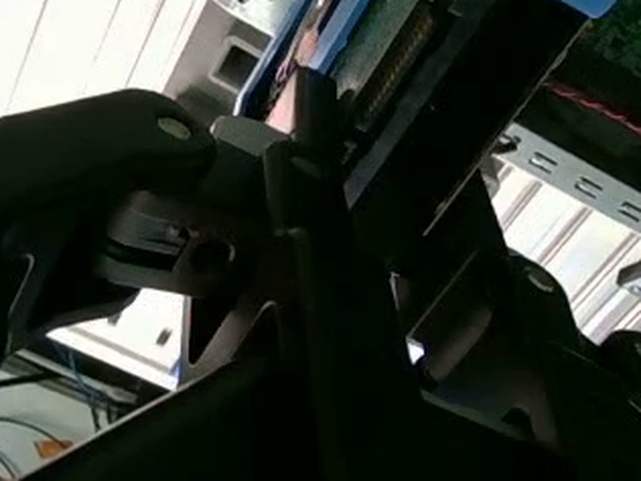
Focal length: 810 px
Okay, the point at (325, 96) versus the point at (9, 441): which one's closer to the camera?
point at (325, 96)
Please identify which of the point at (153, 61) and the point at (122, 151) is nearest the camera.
point at (122, 151)
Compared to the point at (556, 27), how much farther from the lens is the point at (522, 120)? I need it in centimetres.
19.6
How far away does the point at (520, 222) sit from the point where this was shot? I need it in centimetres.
52.9
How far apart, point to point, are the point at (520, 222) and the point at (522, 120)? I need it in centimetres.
22.7
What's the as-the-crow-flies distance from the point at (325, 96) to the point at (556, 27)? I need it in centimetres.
4.1
